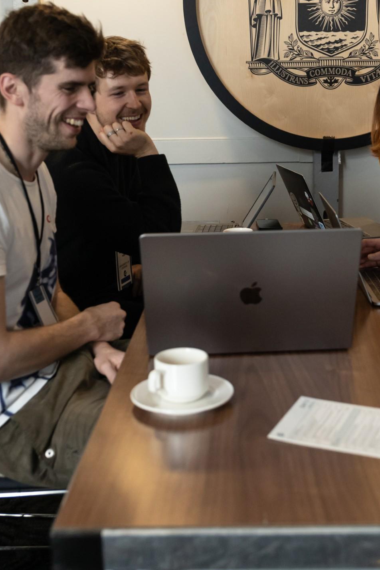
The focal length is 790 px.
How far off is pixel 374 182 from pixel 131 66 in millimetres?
1191

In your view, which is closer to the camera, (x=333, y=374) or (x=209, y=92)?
(x=333, y=374)

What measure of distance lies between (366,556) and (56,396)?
0.83 meters

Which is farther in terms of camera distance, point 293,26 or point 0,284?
point 293,26

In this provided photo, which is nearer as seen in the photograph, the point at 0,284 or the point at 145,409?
the point at 145,409

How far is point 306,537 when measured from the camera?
88 centimetres

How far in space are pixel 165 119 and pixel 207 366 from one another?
1.96m

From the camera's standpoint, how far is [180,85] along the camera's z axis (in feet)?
9.94

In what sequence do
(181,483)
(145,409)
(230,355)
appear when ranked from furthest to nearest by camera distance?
(230,355) > (145,409) > (181,483)

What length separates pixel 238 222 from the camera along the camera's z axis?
3.18 metres

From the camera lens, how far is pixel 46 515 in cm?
196

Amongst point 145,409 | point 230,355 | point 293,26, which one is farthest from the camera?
point 293,26

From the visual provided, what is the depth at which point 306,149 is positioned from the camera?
120 inches

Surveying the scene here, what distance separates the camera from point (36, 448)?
1.54 meters

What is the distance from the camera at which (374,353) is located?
143 cm

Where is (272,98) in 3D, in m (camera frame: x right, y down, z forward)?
(0.32, -0.71, 2.99)

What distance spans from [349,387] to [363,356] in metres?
0.16

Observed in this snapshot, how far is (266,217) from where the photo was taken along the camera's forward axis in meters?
3.21

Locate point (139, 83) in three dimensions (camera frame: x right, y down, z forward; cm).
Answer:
(-16, -63, 248)

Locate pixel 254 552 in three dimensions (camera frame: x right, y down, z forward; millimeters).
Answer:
(73, 301, 892)

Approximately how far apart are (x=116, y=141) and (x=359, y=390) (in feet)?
4.58

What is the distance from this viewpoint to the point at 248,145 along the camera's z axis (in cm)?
309

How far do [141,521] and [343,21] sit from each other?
2.48 metres
